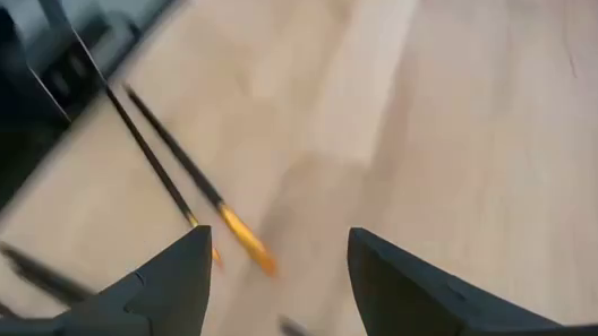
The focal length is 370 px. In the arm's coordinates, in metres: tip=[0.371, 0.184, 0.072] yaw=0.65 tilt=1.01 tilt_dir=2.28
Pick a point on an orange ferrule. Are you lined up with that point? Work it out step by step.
Orange ferrule: pixel (247, 242)
Where the gripper would land if lowered straight down: (287, 334)
Offset right in the image: about -0.019 m
Offset up in the image: about 0.047 m
Image right, in the arm's axes = (cos(yaw), sin(yaw)) = (cos(0.65), sin(0.65)) = (0.796, 0.605)
Image up, in the arm's axes = (-sin(yaw), cos(yaw)) = (-0.605, 0.796)
Move = offset right * image right + offset up * image up = -0.019 * (0.796, 0.605) + 0.047 * (-0.605, 0.796) = (-0.044, 0.026) m
Goal = tip + move = (0.371, 0.184) + (-0.044, 0.026) = (0.327, 0.210) m
Length of the move = sqrt((-0.044)^2 + 0.026^2) = 0.051 m
Lined up (within 0.02 m)? 0.051 >= 0.02, so no
